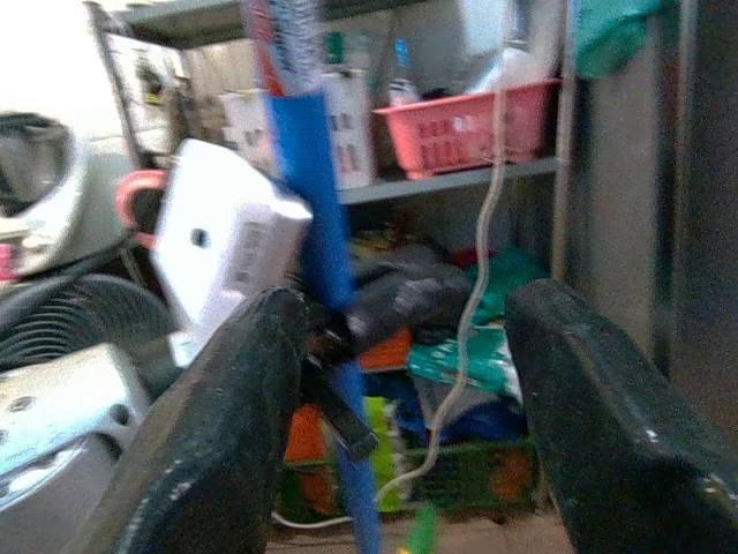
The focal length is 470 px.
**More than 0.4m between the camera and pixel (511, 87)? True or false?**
True.

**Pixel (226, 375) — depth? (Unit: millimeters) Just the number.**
66

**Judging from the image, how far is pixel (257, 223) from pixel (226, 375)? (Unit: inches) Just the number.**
2.8

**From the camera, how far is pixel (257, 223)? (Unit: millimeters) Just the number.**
130

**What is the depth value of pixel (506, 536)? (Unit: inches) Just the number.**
40.3

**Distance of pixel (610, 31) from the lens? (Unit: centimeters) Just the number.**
59.8

